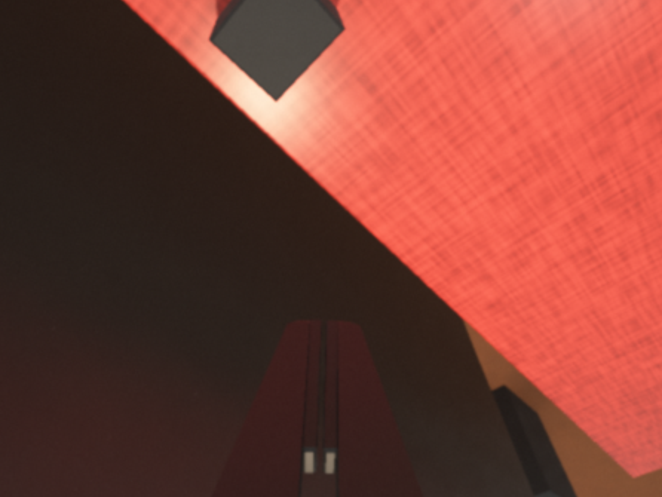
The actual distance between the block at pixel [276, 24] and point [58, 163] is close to 23.3 cm.
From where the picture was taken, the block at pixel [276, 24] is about 19.4 cm away.
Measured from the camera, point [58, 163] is 33.7 cm away.
